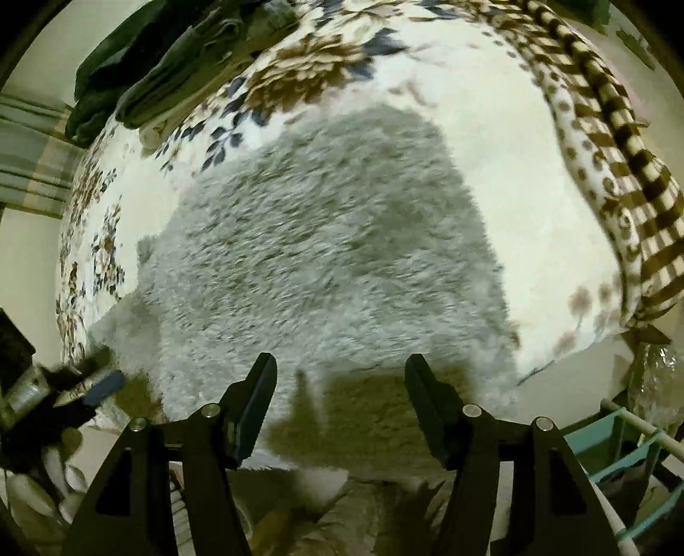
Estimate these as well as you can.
distance from camera to the surface at column 268, row 82? Give it in cm.
Answer: Approx. 28.5 centimetres
What distance separates the surface at column 495, row 93 from the surface at column 223, row 98? Give it in cm.
Answer: Approx. 40.1 centimetres
Give the depth of the surface at column 495, row 93 relative to the camera. Give it in cm.
Answer: Approx. 16.6 centimetres
Ranking the surface at column 492, row 92 and the surface at column 223, row 98 by distance from the camera, which comes out farther?
Answer: The surface at column 223, row 98
distance the surface at column 458, row 175 and the surface at column 268, row 82
Give it in cm.
Answer: Approx. 30.5 centimetres
Looking at this photo, what's the depth of the surface at column 458, row 175? Give it in cm.
Answer: Approx. 19.4 centimetres
What's the z-distance of the surface at column 456, row 166 from the camera? Give it in cm.
Answer: Approx. 19.4 centimetres
